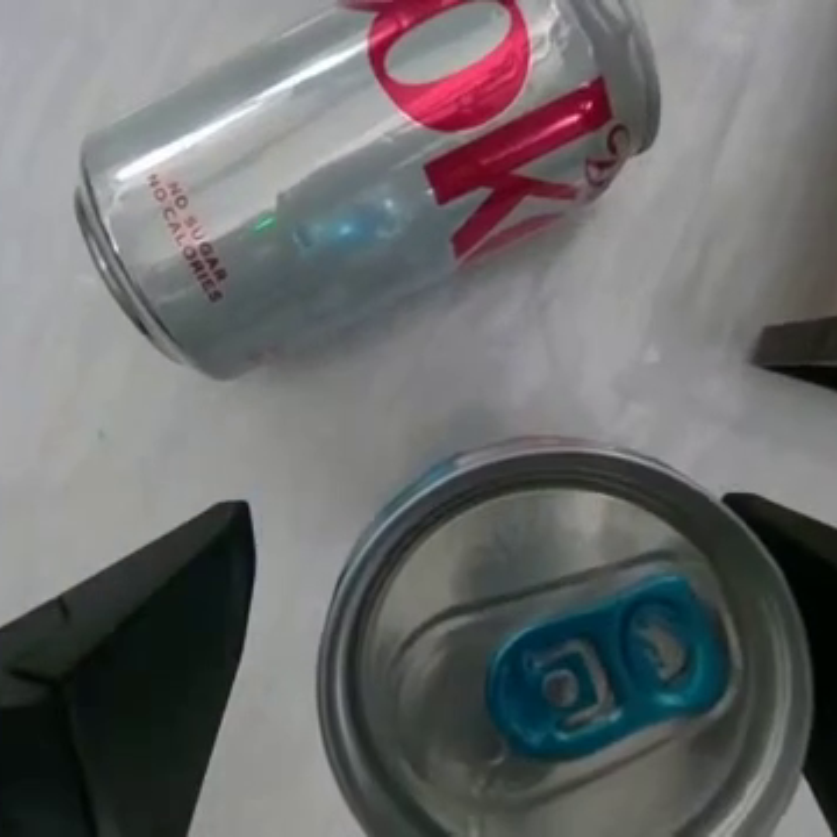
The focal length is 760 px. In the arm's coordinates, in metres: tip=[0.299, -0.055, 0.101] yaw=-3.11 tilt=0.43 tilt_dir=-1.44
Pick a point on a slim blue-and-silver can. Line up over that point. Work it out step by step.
Slim blue-and-silver can: at (570, 640)
Going straight down, the gripper lands at: (483, 546)
Gap right in the image ≈ 0.007 m
Gap up in the image ≈ -0.006 m
Image right, in the arm's axes = (cos(yaw), sin(yaw)) = (cos(-3.11), sin(-3.11)) = (-1.000, -0.032)
Image up, in the arm's axes = (-sin(yaw), cos(yaw)) = (0.032, -1.000)
Move = gap right · image right + gap up · image up = 0.007 · (-1.000, -0.032) + (-0.006) · (0.032, -1.000) = (-0.007, 0.006) m
Goal = tip + move = (0.299, -0.055) + (-0.007, 0.006) = (0.292, -0.049) m
Distance to move = √((-0.007)² + 0.006²) = 0.009 m
Lined up before moving (within 0.02 m)? 0.009 < 0.02, so yes
